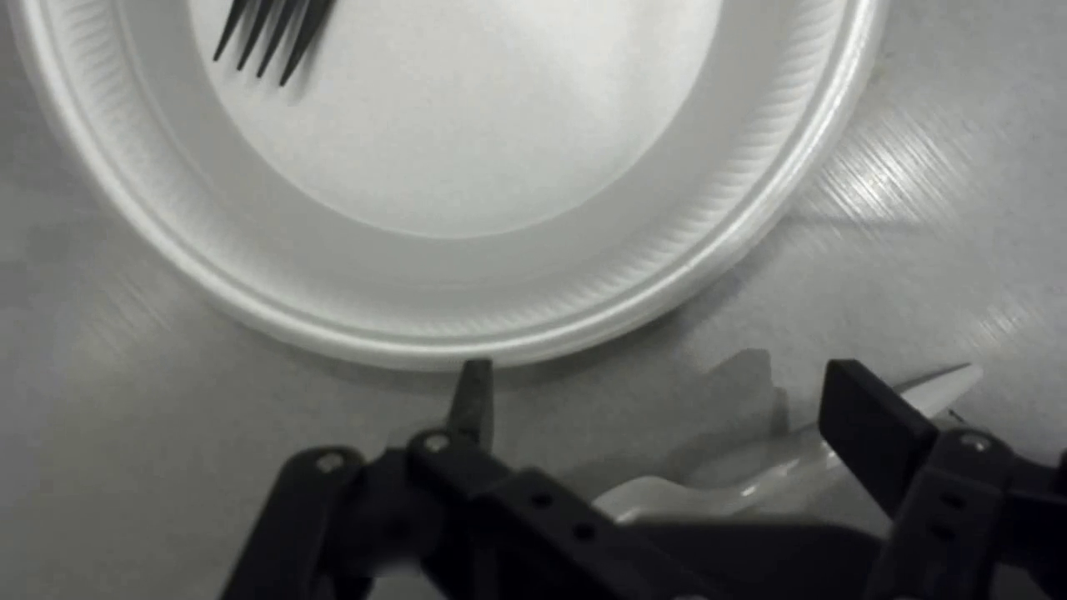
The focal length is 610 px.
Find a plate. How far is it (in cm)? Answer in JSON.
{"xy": [467, 287], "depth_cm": 17.1}
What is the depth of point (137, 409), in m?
0.195
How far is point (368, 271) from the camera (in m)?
0.172
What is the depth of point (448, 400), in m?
0.189
